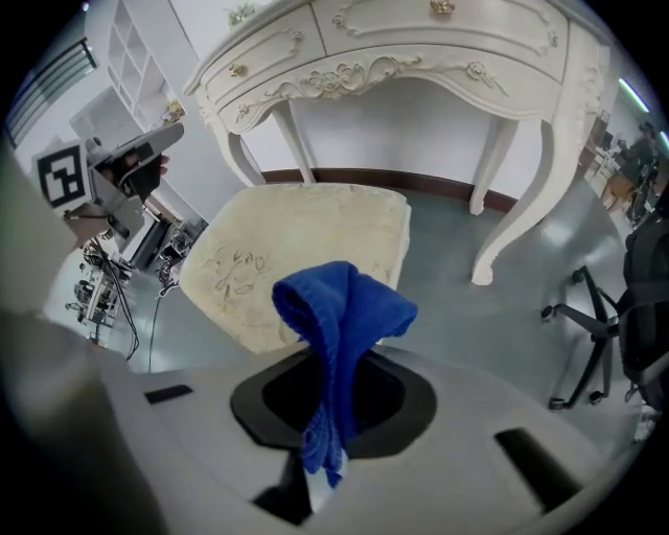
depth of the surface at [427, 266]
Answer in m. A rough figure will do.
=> ~0.57 m
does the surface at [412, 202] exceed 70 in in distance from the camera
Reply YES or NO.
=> NO
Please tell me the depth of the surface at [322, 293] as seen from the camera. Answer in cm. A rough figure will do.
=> ~9 cm
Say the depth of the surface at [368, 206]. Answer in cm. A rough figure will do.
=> ~19 cm
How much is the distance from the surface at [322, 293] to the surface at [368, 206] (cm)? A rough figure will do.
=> ~14 cm
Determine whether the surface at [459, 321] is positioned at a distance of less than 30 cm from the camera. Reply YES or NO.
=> NO
